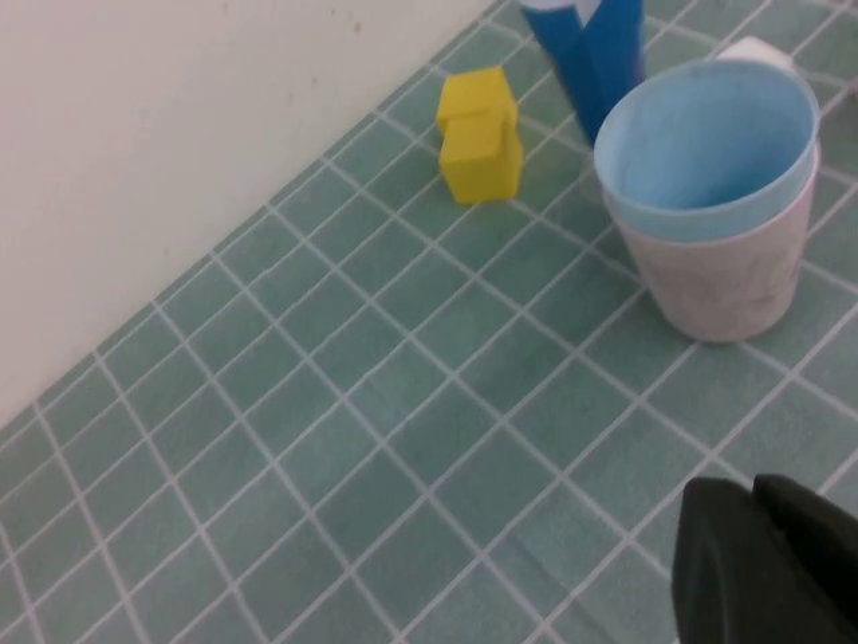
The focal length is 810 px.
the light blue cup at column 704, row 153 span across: 7.8 cm
